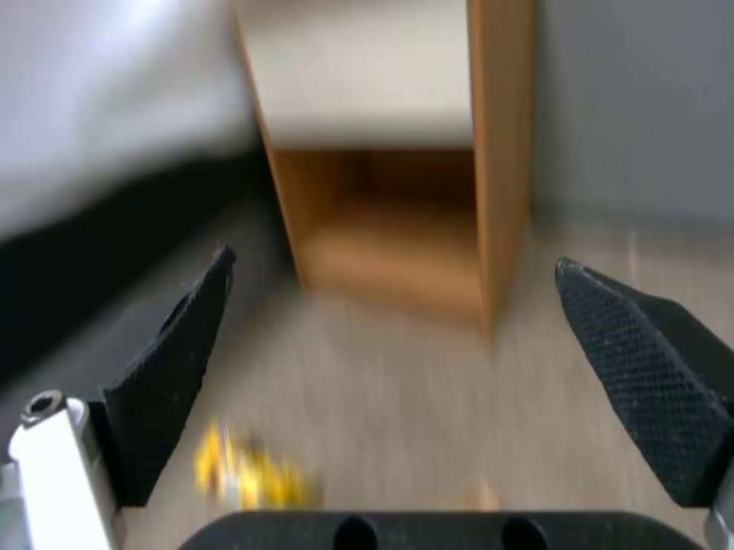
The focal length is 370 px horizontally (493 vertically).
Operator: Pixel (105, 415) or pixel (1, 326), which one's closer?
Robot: pixel (105, 415)
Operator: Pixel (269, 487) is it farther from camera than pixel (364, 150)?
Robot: no
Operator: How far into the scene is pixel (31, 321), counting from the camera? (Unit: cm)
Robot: 46.5 cm
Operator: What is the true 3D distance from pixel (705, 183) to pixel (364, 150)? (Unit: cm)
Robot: 65.5 cm
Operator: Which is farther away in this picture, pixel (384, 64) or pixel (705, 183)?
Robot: pixel (705, 183)
